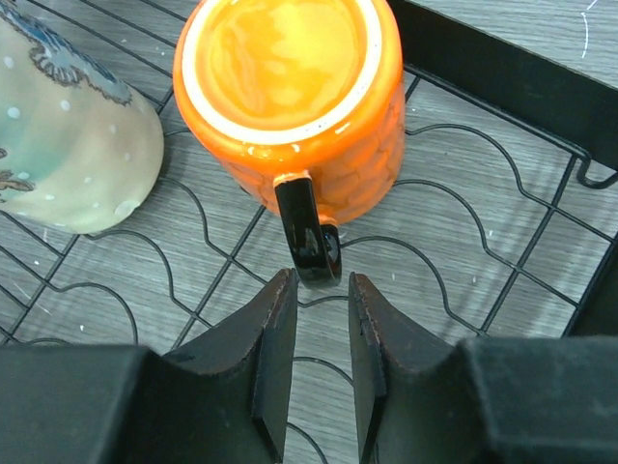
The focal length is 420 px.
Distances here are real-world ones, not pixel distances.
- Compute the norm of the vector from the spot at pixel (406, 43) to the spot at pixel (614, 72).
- It comes to 12.4 centimetres.
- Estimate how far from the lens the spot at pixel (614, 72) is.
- The camera is 22.4 centimetres from the spot at pixel (614, 72).
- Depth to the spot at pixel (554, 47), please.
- Close to 23.4 centimetres.
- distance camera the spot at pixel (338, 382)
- Around 22.3 centimetres.
